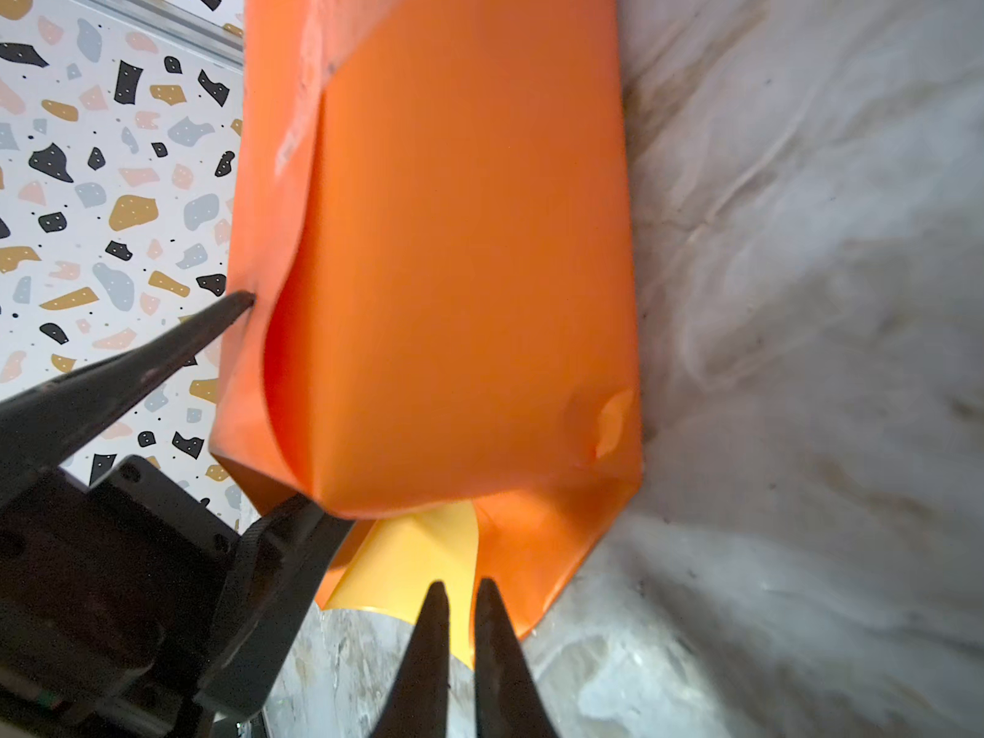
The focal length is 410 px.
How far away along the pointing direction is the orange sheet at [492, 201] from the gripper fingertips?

About 1.2 centimeters along the axis.

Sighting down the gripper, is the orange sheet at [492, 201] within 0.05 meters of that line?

No.

